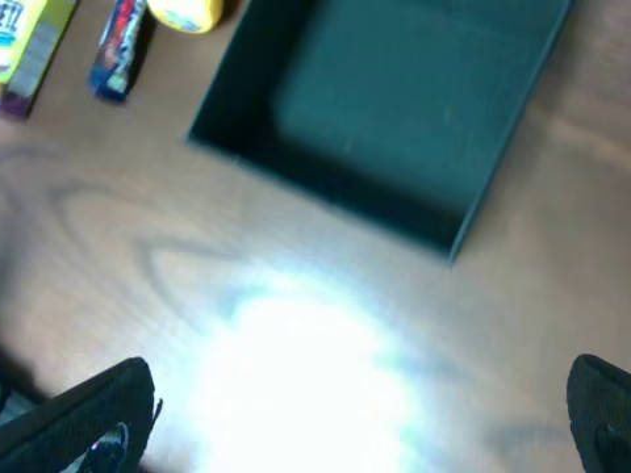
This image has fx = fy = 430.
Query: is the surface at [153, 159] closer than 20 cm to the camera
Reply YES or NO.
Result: NO
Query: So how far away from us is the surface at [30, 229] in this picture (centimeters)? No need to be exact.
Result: 44
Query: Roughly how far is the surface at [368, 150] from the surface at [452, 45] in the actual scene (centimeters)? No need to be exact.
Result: 10
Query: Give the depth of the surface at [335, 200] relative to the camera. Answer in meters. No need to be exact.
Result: 0.34
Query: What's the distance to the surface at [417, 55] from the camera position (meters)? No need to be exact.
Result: 0.33
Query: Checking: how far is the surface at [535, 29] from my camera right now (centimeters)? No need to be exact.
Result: 30
